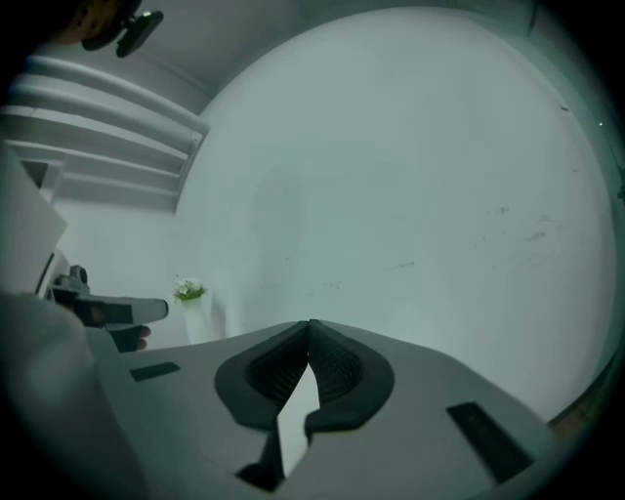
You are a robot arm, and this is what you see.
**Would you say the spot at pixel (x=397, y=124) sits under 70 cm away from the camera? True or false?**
true

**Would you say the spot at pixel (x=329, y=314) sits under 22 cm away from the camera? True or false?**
false

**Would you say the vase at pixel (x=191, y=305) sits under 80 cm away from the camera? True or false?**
true

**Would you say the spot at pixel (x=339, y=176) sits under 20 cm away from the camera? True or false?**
false

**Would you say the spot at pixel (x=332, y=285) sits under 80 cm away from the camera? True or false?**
true

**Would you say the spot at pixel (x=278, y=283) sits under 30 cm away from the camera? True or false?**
false

